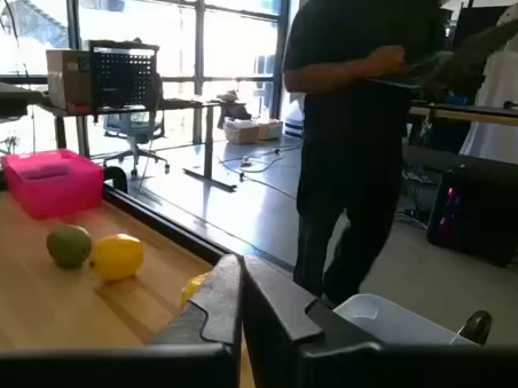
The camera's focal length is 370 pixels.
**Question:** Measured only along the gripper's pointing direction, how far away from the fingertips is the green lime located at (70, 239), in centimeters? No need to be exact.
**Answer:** I'd say 30 cm.

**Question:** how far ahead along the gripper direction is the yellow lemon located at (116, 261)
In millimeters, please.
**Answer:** 263 mm ahead.

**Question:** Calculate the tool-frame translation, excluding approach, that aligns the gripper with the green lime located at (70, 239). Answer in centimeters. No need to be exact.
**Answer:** Go 18 cm left and 13 cm down.

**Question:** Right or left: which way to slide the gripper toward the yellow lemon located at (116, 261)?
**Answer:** I'd say left.

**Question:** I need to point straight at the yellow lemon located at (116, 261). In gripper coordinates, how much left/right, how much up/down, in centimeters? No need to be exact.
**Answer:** Shift 12 cm left and 14 cm down.

